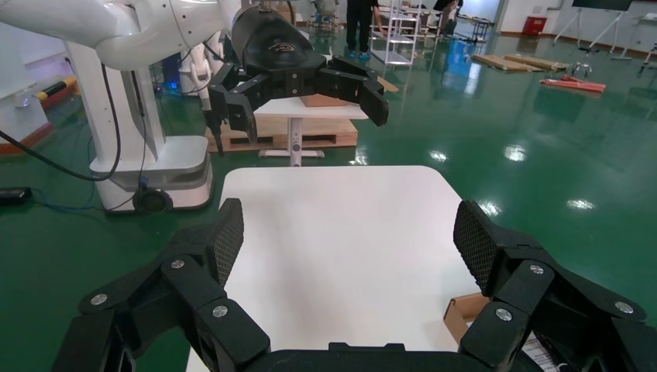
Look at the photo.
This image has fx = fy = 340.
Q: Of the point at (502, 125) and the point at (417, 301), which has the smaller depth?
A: point at (417, 301)
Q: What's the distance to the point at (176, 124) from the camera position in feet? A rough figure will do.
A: 10
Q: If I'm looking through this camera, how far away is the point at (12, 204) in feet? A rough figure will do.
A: 6
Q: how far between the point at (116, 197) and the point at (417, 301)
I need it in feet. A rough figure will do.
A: 6
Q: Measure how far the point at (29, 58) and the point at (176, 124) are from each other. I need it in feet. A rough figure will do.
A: 4
